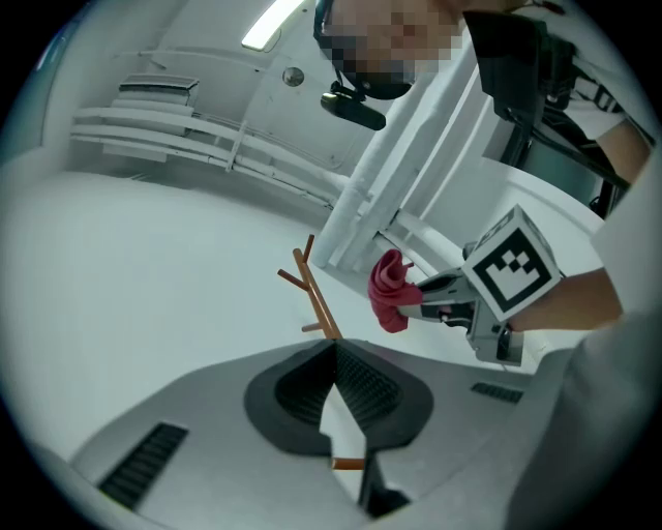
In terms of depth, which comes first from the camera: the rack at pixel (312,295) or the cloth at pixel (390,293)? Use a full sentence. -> Between the rack at pixel (312,295) and the cloth at pixel (390,293), the one more in the foreground is the cloth.
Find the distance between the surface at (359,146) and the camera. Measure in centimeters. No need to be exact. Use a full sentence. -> The surface at (359,146) is at a depth of 148cm.
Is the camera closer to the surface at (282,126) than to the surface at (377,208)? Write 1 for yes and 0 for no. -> 0
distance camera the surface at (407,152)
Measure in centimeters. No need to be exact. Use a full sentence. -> The image puts the surface at (407,152) at a depth of 64cm.
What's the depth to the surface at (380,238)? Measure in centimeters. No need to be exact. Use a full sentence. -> As far as I can tell, the surface at (380,238) is 93cm from the camera.
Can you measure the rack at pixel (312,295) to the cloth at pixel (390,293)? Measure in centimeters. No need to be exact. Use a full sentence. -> The straight-line distance between the rack at pixel (312,295) and the cloth at pixel (390,293) is 22cm.
